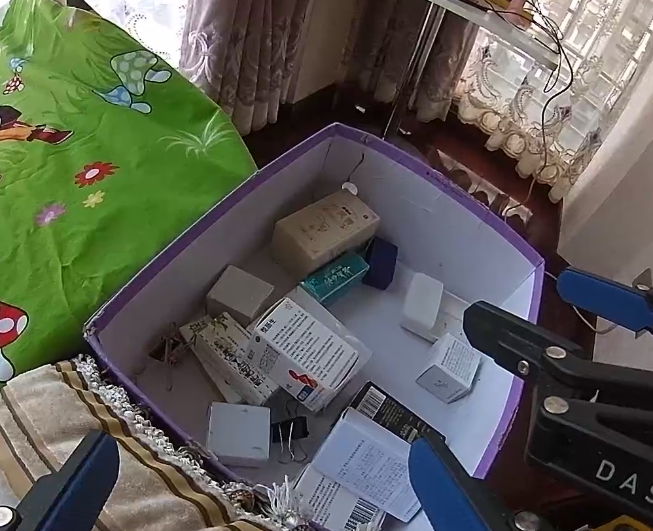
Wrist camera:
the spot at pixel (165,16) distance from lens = 906 millimetres.
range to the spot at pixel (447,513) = 79 millimetres.
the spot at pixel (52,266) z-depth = 222 millimetres.
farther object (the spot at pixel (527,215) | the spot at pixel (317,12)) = The spot at pixel (527,215).
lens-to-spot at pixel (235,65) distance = 961 millimetres.
